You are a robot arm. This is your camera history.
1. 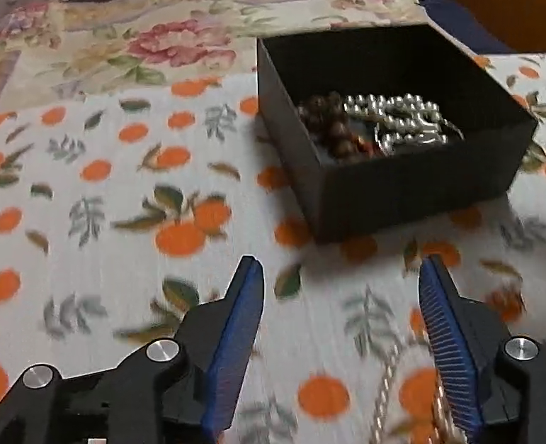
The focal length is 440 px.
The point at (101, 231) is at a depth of 9.2 inches.
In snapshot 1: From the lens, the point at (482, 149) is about 7.8 inches away.
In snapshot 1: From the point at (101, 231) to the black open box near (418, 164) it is 6.8 inches.
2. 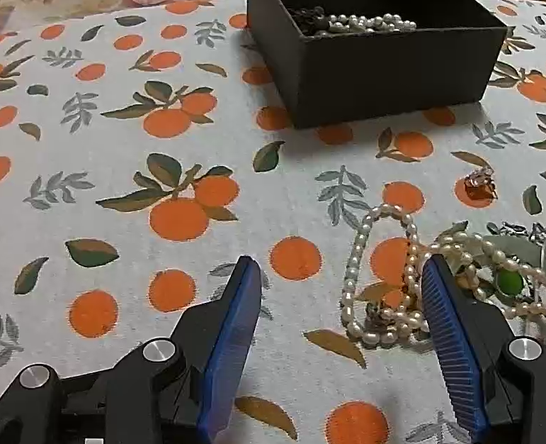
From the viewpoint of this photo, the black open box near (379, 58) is 8.0 inches away.
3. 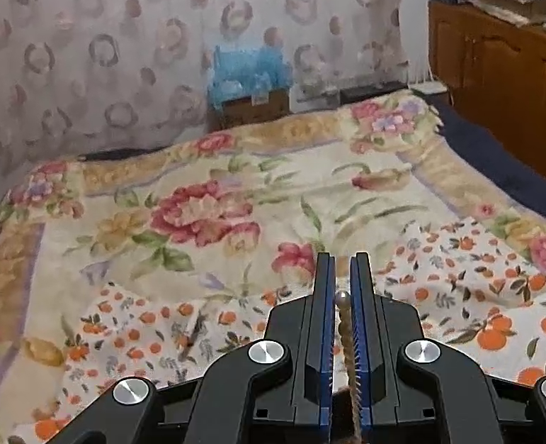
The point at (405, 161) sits 45.8 inches from the camera.
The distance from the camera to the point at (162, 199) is 46.3 inches.
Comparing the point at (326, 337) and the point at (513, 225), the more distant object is the point at (513, 225).
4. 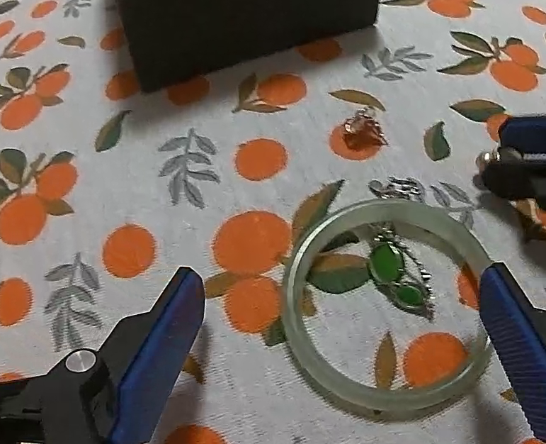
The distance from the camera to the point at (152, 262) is 5.9 inches.
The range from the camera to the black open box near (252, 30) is 7.3 inches.
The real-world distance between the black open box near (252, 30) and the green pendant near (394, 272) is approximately 4.9 inches.
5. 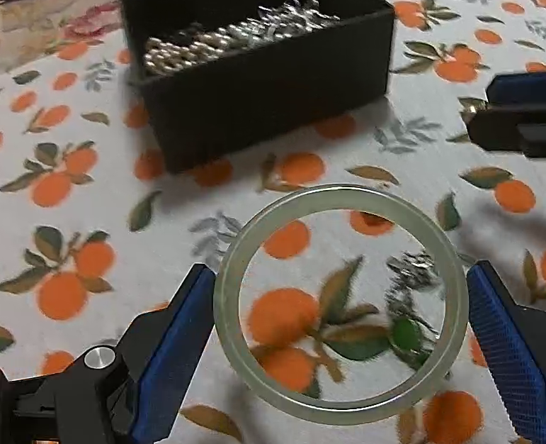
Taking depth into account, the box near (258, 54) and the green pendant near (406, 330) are 5.1 inches apart.
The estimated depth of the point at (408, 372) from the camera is 5.8 inches.
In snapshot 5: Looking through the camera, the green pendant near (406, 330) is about 6.1 inches away.
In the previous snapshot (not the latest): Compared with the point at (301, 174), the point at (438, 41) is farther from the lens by 1.6 inches.
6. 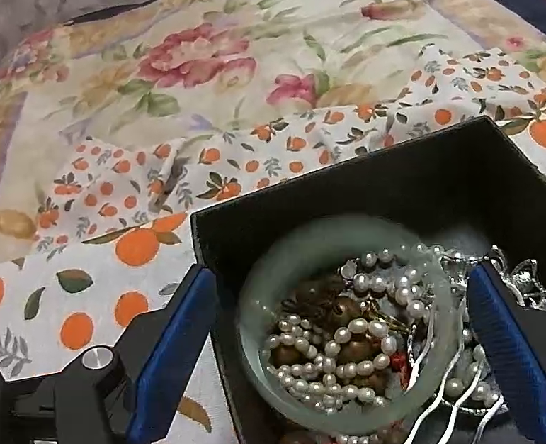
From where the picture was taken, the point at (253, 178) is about 24.6 inches away.
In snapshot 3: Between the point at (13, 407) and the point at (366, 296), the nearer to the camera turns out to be the point at (366, 296).
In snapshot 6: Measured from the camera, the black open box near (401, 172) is 6.6 inches away.
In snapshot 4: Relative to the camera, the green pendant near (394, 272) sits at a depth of 5.6 inches.
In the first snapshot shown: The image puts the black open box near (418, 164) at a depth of 7.6 inches.
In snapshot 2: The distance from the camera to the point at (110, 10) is 36.8 inches.
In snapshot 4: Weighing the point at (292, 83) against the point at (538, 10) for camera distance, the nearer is the point at (292, 83).
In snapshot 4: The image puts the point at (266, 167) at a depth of 6.6 inches.
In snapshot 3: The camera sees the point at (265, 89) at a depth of 73.8 inches.
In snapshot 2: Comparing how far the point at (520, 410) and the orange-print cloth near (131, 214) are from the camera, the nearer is the point at (520, 410).
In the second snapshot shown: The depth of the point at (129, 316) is 6.5 inches.
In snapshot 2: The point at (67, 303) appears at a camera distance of 6.6 inches.
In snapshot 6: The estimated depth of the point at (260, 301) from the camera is 6.8 inches.
